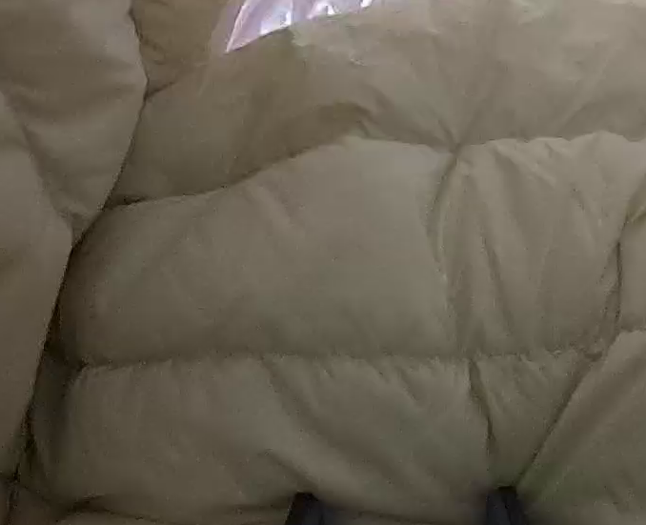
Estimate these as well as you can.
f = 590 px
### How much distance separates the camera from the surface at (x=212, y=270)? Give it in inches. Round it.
4 inches.

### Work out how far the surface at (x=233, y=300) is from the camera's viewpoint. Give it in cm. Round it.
11 centimetres.

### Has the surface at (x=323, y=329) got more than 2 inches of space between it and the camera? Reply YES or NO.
YES.

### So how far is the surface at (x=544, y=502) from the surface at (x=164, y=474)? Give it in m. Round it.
0.07 metres.

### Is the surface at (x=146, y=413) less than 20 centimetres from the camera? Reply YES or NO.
YES.

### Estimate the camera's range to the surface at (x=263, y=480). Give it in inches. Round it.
4 inches.

